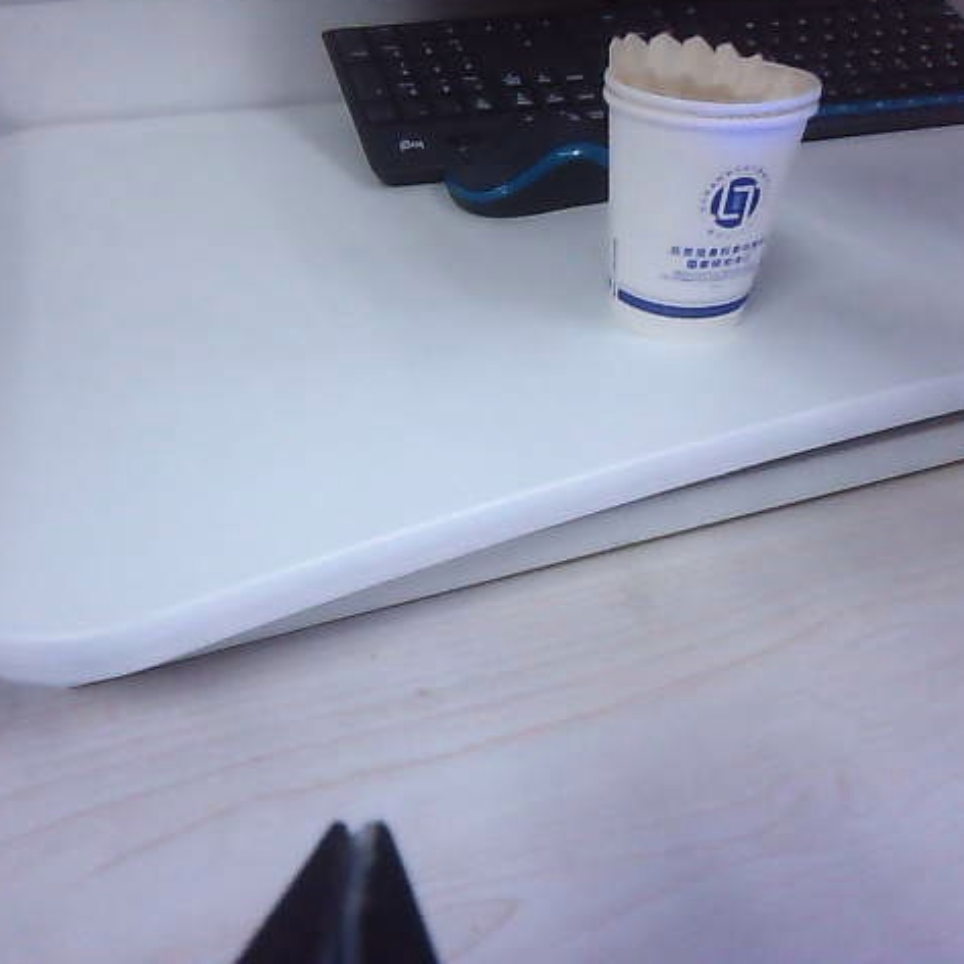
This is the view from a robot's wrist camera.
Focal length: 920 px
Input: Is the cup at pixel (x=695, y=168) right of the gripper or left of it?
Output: right
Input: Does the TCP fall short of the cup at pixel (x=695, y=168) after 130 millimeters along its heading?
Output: yes
